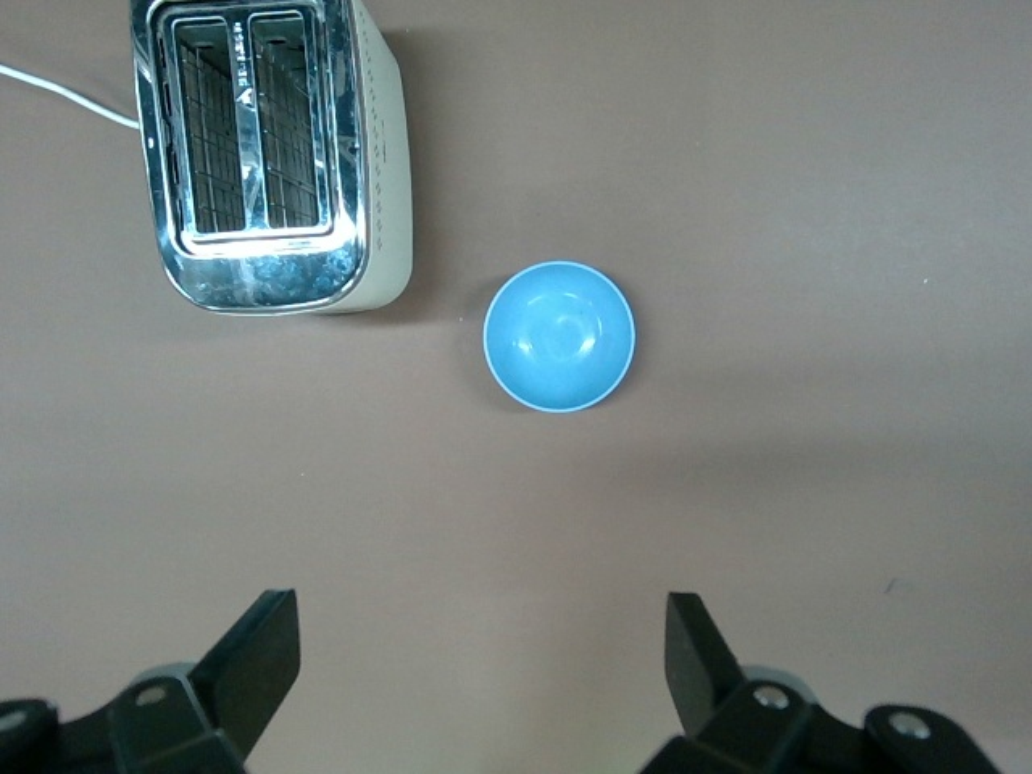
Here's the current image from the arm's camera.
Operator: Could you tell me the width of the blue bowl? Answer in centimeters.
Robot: 13.9cm
